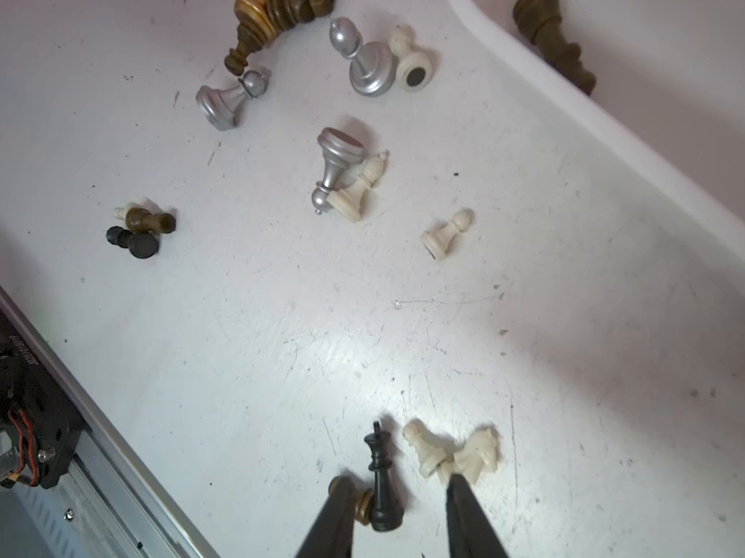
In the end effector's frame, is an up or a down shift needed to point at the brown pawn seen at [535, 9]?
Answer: Move the gripper up.
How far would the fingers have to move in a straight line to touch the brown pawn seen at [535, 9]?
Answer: The gap is 18 cm.
